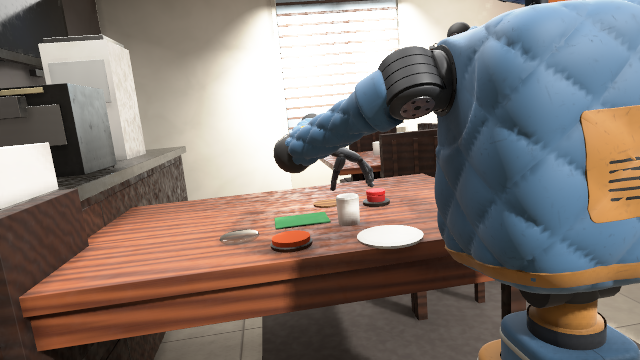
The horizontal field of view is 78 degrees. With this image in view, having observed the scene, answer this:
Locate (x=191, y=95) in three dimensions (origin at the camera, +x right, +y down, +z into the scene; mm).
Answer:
(-1288, -847, 3939)

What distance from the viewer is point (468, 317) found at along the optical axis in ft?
6.532

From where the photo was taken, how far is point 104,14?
3.715 m

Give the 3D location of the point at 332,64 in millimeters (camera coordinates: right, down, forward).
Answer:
(129, -1189, 4046)

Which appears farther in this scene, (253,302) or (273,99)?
(273,99)

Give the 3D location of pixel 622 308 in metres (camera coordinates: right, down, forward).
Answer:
(1.503, 0.638, 1.953)

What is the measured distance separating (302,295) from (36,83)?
254.2cm

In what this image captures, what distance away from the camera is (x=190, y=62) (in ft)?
12.758

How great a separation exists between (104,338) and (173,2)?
361.8cm

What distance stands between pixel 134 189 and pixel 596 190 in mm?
1846

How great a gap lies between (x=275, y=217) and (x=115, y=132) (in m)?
1.309

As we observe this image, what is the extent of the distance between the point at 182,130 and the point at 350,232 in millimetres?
3254

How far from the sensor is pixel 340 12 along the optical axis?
397.8 cm

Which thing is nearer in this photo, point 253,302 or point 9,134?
point 253,302

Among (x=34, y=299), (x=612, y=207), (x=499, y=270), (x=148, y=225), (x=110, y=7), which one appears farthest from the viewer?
(x=110, y=7)

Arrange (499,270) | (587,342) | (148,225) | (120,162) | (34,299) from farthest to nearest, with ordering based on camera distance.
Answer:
(120,162), (148,225), (34,299), (587,342), (499,270)

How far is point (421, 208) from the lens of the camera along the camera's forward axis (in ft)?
4.417

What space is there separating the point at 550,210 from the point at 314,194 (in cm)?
124.8

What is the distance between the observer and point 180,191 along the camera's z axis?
9.246 ft

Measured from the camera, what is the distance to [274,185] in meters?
4.200

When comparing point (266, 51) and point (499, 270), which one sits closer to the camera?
point (499, 270)

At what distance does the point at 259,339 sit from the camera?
77.84 inches

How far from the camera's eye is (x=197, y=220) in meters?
1.468
